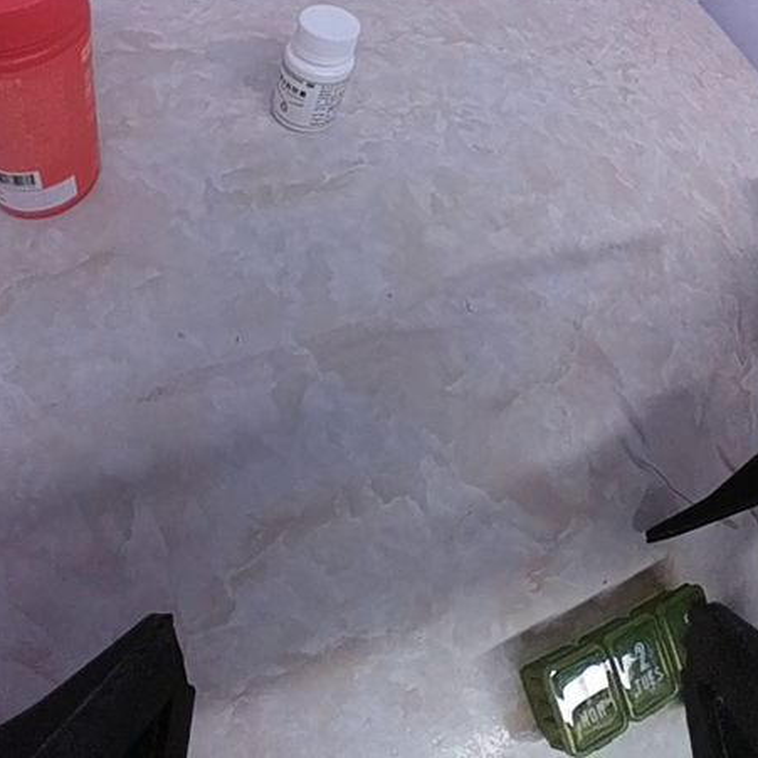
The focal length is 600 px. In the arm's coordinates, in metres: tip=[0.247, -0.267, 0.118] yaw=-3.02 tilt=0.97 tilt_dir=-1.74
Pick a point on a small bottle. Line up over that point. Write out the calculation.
Small bottle: pixel (318, 56)
Going straight down, the gripper lands at: (311, 638)
Error right in the image ≈ -0.024 m
Error up in the image ≈ 0.229 m
Image right, in the arm's axes = (cos(yaw), sin(yaw)) = (cos(-3.02), sin(-3.02)) = (-0.993, -0.121)
Image up, in the arm's axes = (-sin(yaw), cos(yaw)) = (0.121, -0.993)
Move = error right × image right + error up × image up = -0.024 × (-0.993, -0.121) + 0.229 × (0.121, -0.993) = (0.052, -0.224) m
Target = tip + move = (0.247, -0.267) + (0.052, -0.224) = (0.299, -0.491) m
Distance to move = √(0.052² + (-0.224)²) = 0.230 m
Lined up already (within 0.02 m)? 0.230 ≥ 0.02, so no
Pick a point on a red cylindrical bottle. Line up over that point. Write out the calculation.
Red cylindrical bottle: pixel (15, 5)
Going straight down, the gripper lands at: (311, 638)
Error right in the image ≈ -0.126 m
Error up in the image ≈ 0.151 m
Image right, in the arm's axes = (cos(yaw), sin(yaw)) = (cos(-3.02), sin(-3.02)) = (-0.993, -0.121)
Image up, in the arm's axes = (-sin(yaw), cos(yaw)) = (0.121, -0.993)
Move = error right × image right + error up × image up = -0.126 × (-0.993, -0.121) + 0.151 × (0.121, -0.993) = (0.143, -0.135) m
Target = tip + move = (0.247, -0.267) + (0.143, -0.135) = (0.390, -0.402) m
Distance to move = √(0.143² + (-0.135)²) = 0.197 m
Lined up already (within 0.02 m)? 0.197 ≥ 0.02, so no
